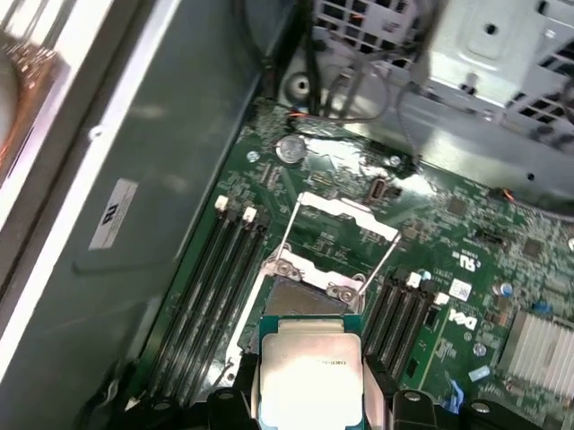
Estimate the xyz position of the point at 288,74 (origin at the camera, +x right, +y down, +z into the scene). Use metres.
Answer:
(0.002, -0.115, 0.279)

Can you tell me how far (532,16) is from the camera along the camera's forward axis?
17.5 cm

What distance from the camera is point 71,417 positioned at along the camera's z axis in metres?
0.191

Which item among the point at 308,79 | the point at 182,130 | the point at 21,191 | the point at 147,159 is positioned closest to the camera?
the point at 21,191

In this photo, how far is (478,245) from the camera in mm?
247

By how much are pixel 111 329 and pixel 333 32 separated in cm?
24.5

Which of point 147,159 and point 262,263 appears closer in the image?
point 147,159

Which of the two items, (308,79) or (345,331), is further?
(308,79)

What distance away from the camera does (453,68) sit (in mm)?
174

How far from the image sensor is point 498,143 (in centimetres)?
26.7

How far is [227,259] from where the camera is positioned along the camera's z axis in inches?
9.80

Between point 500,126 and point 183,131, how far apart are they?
0.773 ft

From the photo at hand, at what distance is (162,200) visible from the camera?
0.612 ft

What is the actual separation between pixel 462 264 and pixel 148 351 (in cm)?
22.7

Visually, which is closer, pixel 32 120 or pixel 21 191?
pixel 21 191

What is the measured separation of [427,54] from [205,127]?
124 mm

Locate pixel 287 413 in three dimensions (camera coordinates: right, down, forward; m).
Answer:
(0.001, 0.082, 0.148)

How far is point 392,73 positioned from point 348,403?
23.5 cm

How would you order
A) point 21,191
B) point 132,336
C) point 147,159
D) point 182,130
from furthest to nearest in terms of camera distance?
point 132,336 → point 182,130 → point 147,159 → point 21,191

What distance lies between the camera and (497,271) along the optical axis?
0.245 metres

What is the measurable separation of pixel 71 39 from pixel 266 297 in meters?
0.265

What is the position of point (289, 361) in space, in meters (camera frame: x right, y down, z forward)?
(0.001, 0.060, 0.150)

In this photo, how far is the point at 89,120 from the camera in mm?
104
